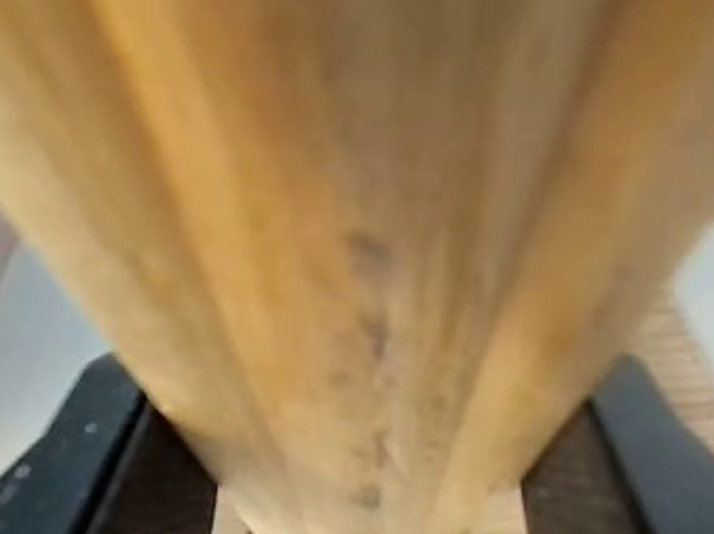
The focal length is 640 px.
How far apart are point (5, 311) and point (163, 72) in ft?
0.973

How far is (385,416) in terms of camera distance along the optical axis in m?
0.062

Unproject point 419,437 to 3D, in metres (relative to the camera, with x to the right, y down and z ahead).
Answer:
(0.006, 0.018, 0.066)

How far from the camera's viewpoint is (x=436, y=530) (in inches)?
3.67

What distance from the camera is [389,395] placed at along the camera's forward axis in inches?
2.34

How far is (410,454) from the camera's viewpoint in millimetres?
69

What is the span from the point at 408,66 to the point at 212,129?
0.013 m

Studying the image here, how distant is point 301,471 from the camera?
0.245ft

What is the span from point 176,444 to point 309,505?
21 mm

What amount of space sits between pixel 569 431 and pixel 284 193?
43 mm

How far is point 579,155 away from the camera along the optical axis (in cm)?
4.1

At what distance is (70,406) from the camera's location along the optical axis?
0.069 m

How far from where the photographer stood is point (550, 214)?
4.4 cm

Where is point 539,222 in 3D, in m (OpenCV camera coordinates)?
(0.013, -0.003, 0.045)

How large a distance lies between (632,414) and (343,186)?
4.2 centimetres

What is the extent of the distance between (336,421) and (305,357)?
0.034ft

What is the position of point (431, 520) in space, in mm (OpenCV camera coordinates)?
(11, 36, 89)

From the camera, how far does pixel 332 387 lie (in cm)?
5.9
